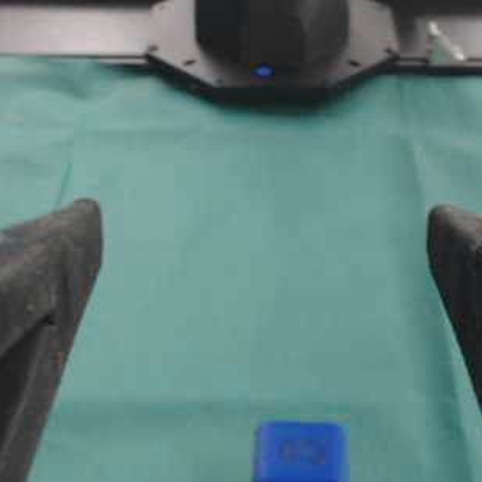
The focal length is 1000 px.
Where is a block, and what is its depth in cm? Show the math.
Pixel: (302, 468)
Opposite edges: (253, 471), (347, 471)
Size in the image = 347 − 253 = 94 px
True size ≈ 3.8 cm
Depth = focal length × true size ÷ size in the image = 1000 × 3.8 ÷ 94 = 40.4 cm
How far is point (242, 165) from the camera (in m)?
0.67
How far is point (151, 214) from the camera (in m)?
0.62
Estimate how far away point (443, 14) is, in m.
0.87
